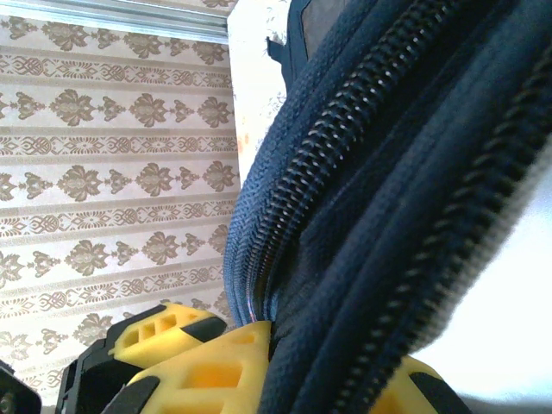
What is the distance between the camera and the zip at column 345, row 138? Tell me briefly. 3.0 inches from the camera.
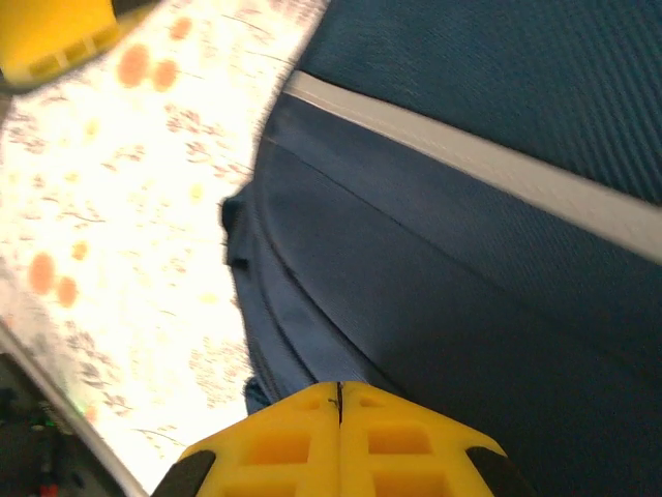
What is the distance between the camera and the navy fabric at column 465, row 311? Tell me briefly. 3.8 inches from the camera.
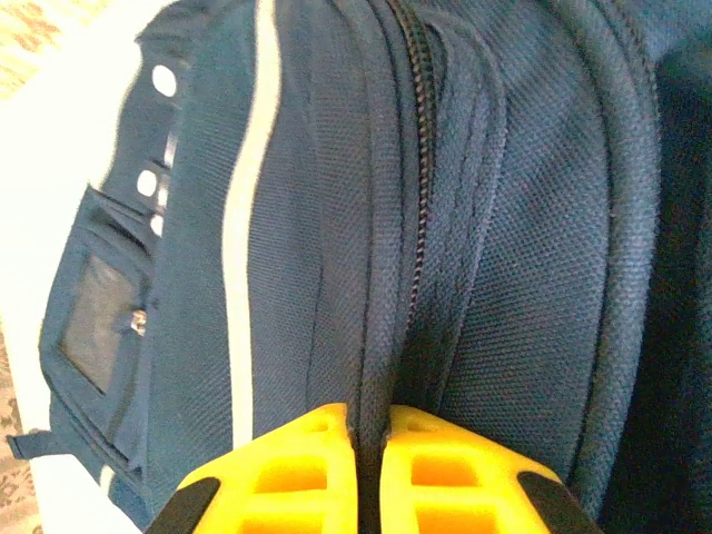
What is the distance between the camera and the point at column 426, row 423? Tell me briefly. 3.2 inches from the camera.
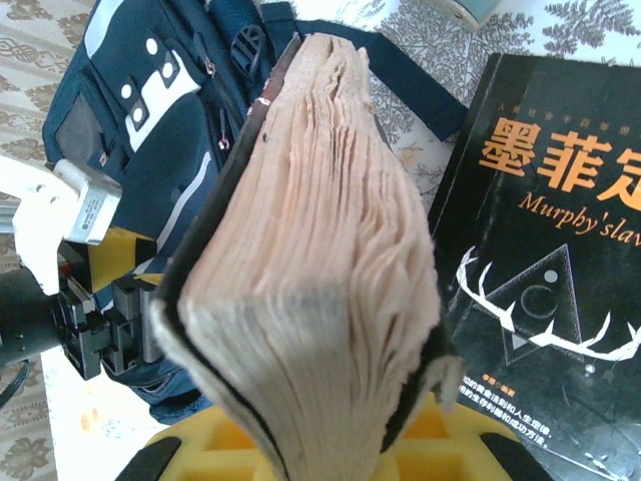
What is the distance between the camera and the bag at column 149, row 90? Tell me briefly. 15.2 inches from the camera.
